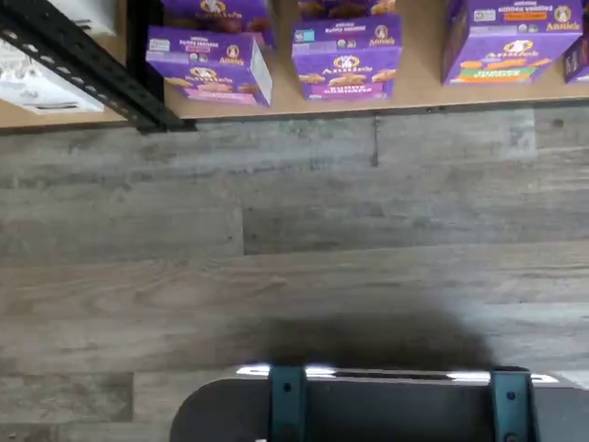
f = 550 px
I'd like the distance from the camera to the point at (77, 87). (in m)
Close to 0.753 m.
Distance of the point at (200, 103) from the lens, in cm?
Roughly 92.2 cm from the viewpoint.
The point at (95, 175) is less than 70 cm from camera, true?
No.
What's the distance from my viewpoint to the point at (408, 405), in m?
Roughly 0.594 m from the viewpoint.
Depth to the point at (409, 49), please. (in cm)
That's 89.9 cm.
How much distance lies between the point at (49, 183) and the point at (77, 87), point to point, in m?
Close to 0.325 m.
